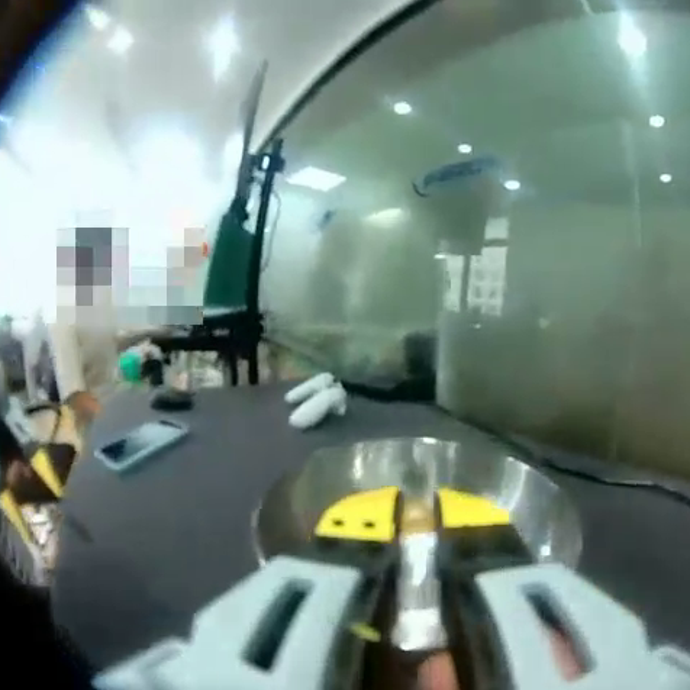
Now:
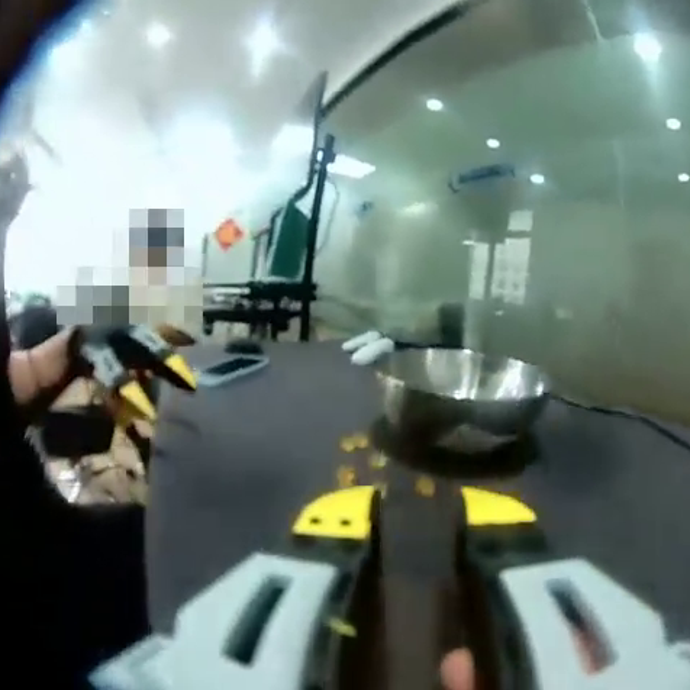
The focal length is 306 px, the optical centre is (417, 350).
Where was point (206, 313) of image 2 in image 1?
[157, 341]
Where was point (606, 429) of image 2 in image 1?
[629, 516]
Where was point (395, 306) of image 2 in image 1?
[360, 331]
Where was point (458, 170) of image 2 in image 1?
[426, 170]
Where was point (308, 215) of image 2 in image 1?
[252, 231]
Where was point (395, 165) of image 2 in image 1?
[357, 172]
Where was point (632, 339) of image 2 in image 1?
[655, 381]
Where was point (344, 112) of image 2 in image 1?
[306, 117]
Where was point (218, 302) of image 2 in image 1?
[172, 328]
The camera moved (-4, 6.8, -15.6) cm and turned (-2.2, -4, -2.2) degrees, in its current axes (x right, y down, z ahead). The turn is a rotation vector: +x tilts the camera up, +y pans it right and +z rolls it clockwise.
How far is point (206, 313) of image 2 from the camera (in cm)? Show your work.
In image 1: (157, 341)
Lens distortion: too large to triangulate
Depth by eye: about 151.9 cm
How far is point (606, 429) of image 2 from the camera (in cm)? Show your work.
In image 1: (629, 516)
Lens distortion: too large to triangulate
Depth by eye: about 39.5 cm
